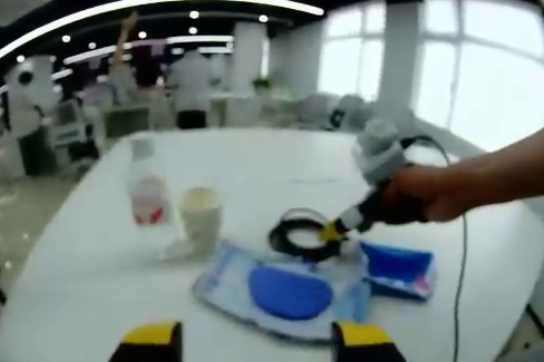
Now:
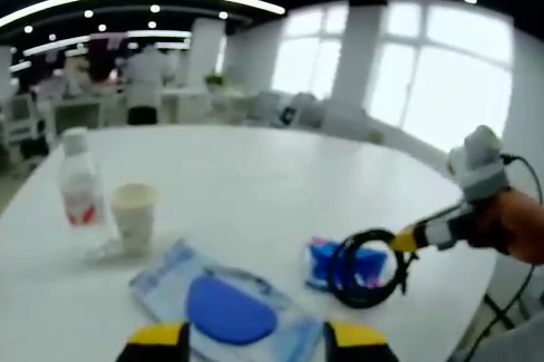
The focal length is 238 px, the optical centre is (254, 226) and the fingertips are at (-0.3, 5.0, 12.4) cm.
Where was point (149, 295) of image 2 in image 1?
[214, 293]
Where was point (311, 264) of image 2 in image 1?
[365, 262]
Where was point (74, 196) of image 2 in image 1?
[143, 198]
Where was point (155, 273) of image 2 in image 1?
[215, 272]
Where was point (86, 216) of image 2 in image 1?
[154, 217]
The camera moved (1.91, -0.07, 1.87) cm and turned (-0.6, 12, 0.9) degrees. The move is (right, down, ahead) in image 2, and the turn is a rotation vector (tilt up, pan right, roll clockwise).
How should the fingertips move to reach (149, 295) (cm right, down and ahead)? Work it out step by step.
Same point in image 1: (214, 293)
Lens distortion: too large to triangulate
Estimated depth ≈ 24.0 cm
Right of the camera ≈ -11.8 cm
Down from the camera ≈ 7.7 cm
From the fingertips = (right, down, depth) - fingertips = (-11.8, 7.7, 24.0) - (-0.3, 5.0, 12.4) = (-11.5, 2.7, 11.6) cm
Between the fingers? no
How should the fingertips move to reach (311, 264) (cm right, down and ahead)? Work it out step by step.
Same point in image 1: (365, 262)
Lens distortion: small
With the camera's turn undone = (365, 262) rotated by (0.6, -12, -0.9) degrees = (309, 256)
Disparity in y = 256 - 264 = -8 px, too small to triangulate
Estimated depth ≈ 33.1 cm
Right of the camera ≈ 8.1 cm
Down from the camera ≈ 5.4 cm
From the fingertips = (right, down, depth) - fingertips = (8.1, 5.4, 33.1) - (-0.3, 5.0, 12.4) = (8.4, 0.4, 20.7) cm
Between the fingers? no
